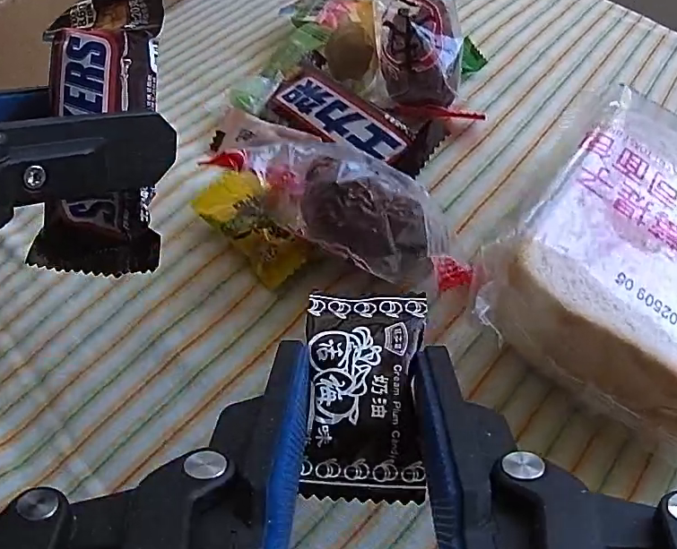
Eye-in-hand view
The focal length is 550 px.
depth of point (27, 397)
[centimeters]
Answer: Close to 15.5 centimeters.
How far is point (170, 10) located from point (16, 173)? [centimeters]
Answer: Around 24.0 centimeters, point to point.
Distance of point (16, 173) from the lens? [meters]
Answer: 0.093 meters, roughly.
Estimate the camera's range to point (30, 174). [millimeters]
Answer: Roughly 97 millimeters.
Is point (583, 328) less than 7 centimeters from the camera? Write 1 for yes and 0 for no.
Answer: 0
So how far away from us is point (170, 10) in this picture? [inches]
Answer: It's roughly 11.4 inches from the lens.
